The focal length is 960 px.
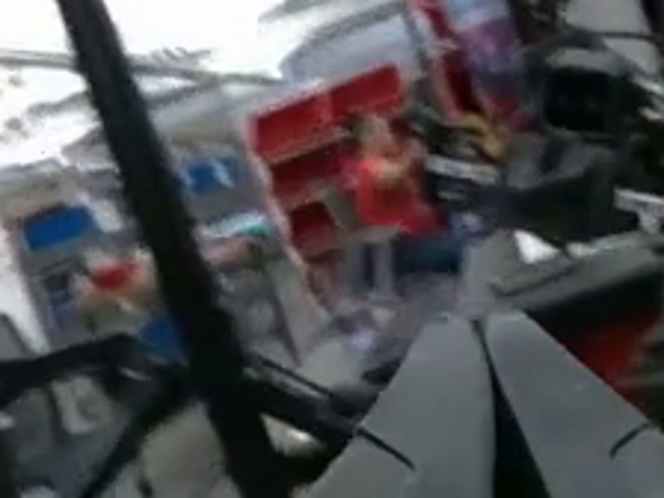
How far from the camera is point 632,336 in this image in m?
1.116

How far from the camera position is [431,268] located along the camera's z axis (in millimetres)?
4805

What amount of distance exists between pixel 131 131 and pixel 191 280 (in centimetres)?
12.9

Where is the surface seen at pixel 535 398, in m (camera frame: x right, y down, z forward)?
(0.017, 0.013, 0.082)

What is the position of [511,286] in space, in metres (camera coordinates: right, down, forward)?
(0.223, 0.045, 1.193)

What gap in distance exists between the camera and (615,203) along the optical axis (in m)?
0.568

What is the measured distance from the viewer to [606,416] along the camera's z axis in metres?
0.079

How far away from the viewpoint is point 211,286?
2.610ft

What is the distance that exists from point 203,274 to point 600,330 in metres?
0.536

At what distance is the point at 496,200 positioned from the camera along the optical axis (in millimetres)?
604

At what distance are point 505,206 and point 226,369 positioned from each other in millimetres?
307

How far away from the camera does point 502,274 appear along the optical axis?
1227 mm

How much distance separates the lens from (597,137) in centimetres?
59.6

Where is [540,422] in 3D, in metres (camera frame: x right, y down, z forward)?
(0.017, 0.014, 0.078)

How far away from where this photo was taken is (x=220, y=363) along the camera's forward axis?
2.620ft
